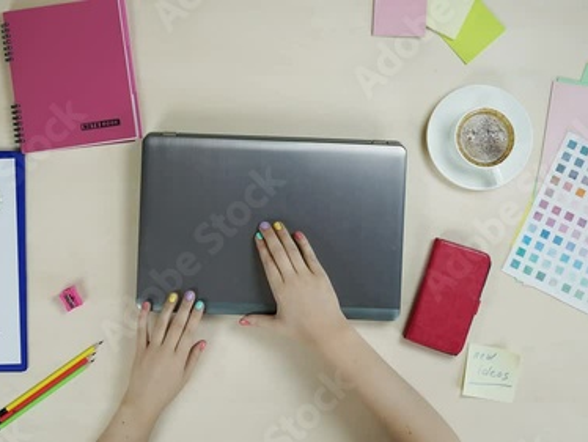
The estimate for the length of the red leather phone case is 0.15 metres.
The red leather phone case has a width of 0.09 metres.
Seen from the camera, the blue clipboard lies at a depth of 1.27 metres.
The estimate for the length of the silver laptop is 0.36 metres.
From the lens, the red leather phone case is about 1.26 metres away.
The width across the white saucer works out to 0.15 metres.
